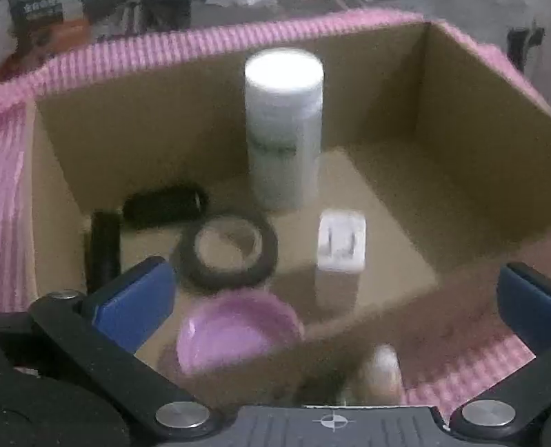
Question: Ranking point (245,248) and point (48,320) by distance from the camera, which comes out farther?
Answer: Point (245,248)

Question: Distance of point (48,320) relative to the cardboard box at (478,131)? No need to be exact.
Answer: 33 cm

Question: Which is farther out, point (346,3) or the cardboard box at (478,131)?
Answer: Point (346,3)

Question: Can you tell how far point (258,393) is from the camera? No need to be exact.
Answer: 21 cm

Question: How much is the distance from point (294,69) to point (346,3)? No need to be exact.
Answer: 150 cm

